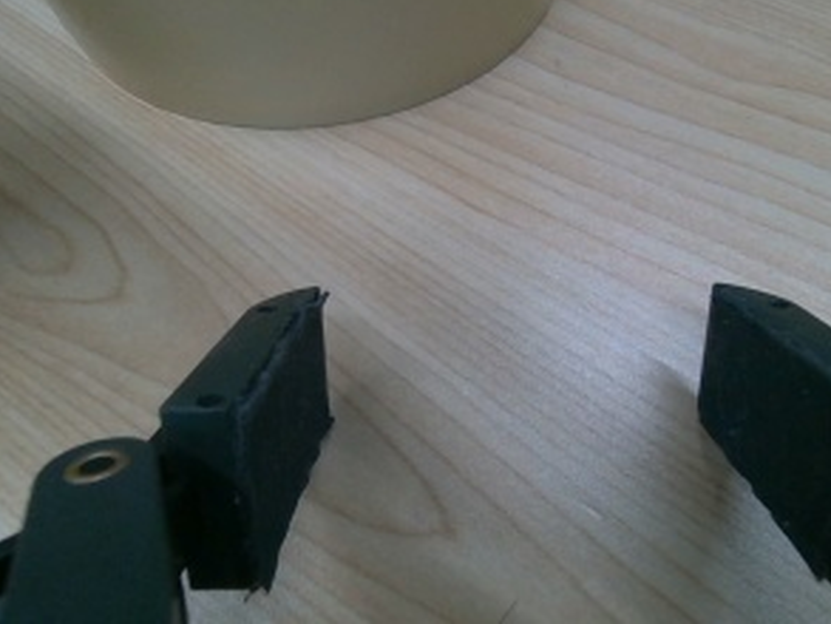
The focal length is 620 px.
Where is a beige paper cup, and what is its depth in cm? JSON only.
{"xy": [256, 35], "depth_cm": 11.6}
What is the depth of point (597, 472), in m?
0.100
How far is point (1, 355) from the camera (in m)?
0.111
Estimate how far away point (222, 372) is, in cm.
6.4
